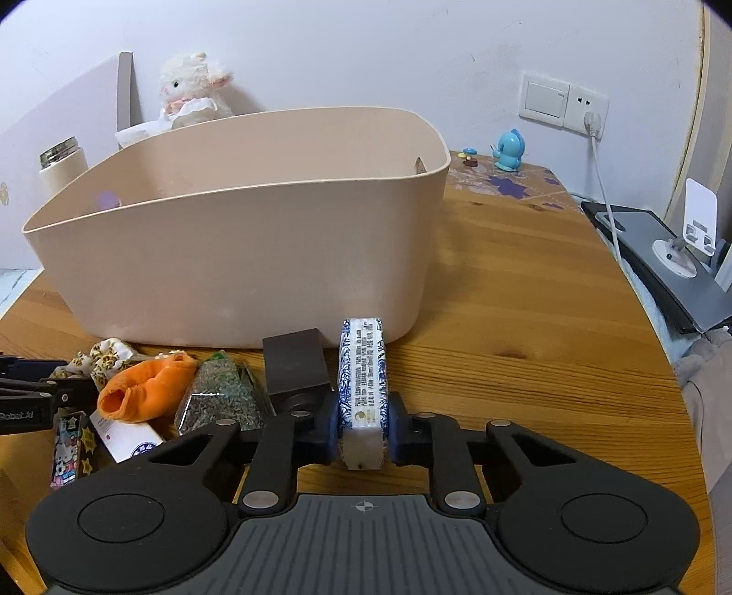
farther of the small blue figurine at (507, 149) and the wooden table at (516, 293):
the small blue figurine
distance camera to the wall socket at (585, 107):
0.419 m
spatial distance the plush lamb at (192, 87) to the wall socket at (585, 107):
0.676 m
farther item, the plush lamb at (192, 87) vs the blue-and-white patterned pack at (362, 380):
the plush lamb
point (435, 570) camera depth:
0.040 m
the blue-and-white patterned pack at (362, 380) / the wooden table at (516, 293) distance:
0.186 m
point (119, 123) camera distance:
0.482 m
